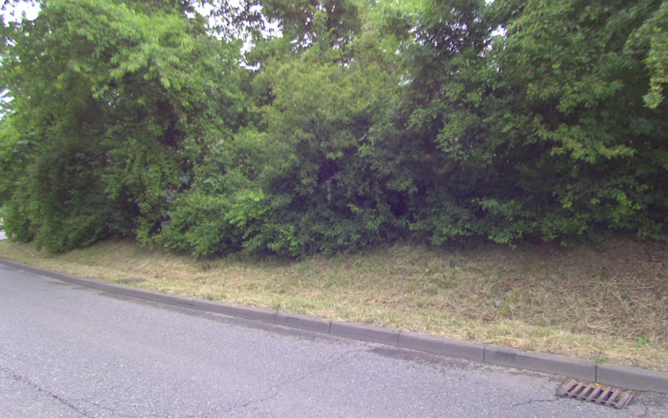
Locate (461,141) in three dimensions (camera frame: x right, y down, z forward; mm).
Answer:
(1884, -977, 7608)

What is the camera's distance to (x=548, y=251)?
7376 mm

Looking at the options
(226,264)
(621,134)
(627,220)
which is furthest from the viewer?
(226,264)

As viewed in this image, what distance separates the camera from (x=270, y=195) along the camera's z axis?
35.9ft

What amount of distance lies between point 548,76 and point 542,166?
1654 mm

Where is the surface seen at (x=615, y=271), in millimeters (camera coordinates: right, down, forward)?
(3575, 775, 6564)

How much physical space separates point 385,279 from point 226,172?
6195mm

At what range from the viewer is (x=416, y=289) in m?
7.68

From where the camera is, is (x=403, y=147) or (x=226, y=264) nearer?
(x=403, y=147)

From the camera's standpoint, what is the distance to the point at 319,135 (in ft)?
28.9

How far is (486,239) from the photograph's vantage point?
809 centimetres

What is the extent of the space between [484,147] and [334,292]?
3245mm

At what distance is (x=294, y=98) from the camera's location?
857cm

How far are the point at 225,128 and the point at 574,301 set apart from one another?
1053cm

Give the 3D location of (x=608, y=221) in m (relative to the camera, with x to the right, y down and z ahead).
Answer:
(3.83, 0.17, 7.22)

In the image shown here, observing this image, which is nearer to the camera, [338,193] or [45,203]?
[338,193]

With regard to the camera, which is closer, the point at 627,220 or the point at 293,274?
the point at 627,220

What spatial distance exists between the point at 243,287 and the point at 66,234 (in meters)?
11.7

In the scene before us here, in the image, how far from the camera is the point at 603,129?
5983 mm

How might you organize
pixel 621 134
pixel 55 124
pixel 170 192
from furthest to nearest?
pixel 55 124 → pixel 170 192 → pixel 621 134

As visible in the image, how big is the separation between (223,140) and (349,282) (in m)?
6.13

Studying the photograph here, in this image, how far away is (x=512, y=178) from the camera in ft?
25.3

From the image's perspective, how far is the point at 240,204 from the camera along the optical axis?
36.0 ft
